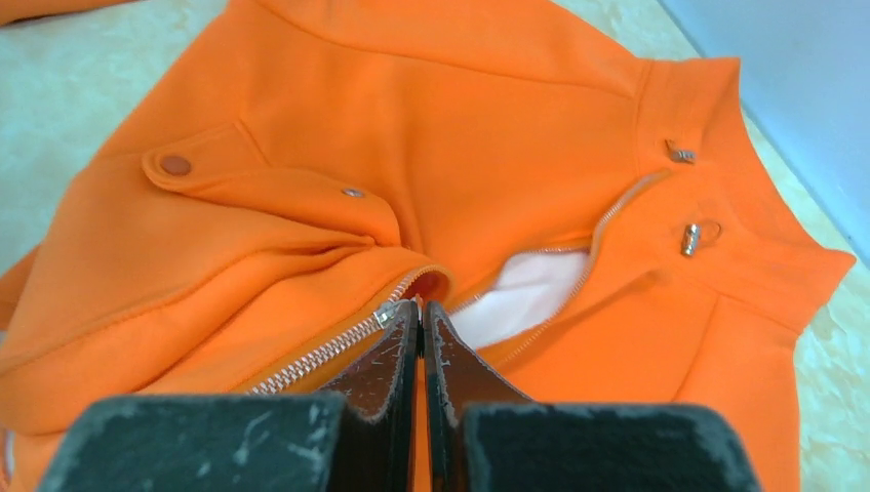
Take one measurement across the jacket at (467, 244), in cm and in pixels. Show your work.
Real span ≈ 51.4 cm
Opposite edges: (41, 244), (818, 245)
Span in pixels = √((818 − 41)² + (245 − 244)²) = 777 px
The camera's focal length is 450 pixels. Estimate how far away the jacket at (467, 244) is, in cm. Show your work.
Distance from the camera = focal length × real span / span in pixels = 450 × 51.4 / 777 = 29.8 cm
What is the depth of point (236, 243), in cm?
20.2
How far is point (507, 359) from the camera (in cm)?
27.9
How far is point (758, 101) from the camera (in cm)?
43.4
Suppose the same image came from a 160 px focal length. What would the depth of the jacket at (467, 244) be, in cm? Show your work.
Distance from the camera = focal length × real span / span in pixels = 160 × 51.4 / 777 = 10.6 cm
